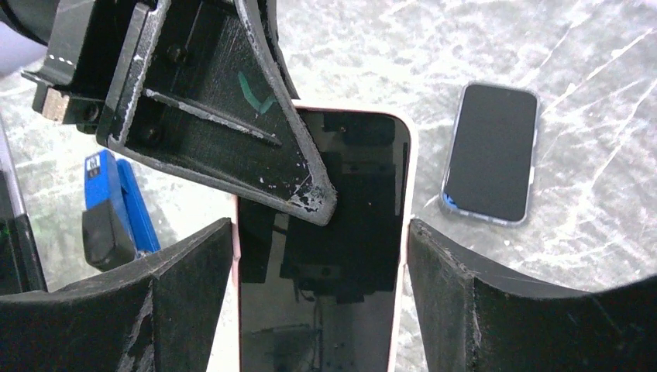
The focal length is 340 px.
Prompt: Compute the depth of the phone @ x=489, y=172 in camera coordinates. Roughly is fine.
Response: About 31 centimetres from the camera.

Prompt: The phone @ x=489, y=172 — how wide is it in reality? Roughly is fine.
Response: My estimate is 7 centimetres.

